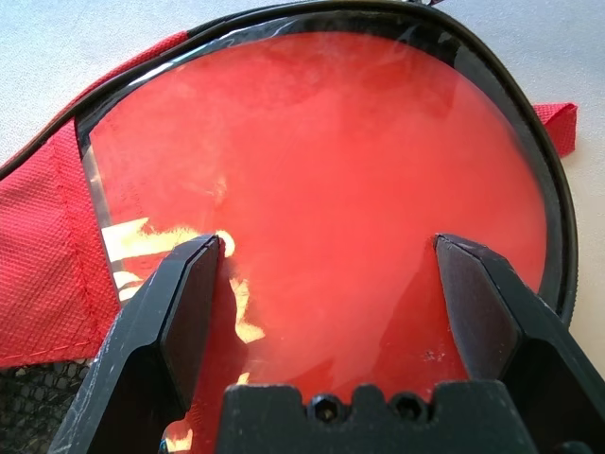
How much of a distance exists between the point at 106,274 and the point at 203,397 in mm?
49

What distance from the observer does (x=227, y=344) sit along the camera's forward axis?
114 mm

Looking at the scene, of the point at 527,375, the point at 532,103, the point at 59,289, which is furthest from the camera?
the point at 532,103

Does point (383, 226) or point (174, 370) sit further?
point (383, 226)

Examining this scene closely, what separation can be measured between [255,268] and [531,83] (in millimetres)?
143

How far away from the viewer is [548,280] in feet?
0.40

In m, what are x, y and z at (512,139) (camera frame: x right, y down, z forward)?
(0.082, -0.033, 0.140)

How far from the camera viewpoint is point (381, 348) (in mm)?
114

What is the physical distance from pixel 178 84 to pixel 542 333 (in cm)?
14.0

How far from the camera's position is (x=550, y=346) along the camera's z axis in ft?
0.23

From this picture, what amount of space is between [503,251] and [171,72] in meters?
0.14

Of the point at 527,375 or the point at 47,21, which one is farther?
the point at 47,21

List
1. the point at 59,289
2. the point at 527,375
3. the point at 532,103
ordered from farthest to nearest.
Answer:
the point at 532,103, the point at 59,289, the point at 527,375

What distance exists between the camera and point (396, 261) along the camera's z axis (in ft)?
0.40

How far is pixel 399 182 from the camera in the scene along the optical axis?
0.434 feet

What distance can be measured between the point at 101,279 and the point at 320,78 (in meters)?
0.11

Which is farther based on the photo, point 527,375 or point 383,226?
point 383,226

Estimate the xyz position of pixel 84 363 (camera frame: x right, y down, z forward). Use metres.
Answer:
(-0.063, 0.041, 0.109)

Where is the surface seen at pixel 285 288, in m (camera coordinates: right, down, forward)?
(-0.004, 0.020, 0.120)

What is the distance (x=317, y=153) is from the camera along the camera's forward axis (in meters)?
0.14

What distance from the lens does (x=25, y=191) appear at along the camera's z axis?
12.6cm

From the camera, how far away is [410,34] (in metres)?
0.15

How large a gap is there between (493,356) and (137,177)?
0.12 meters
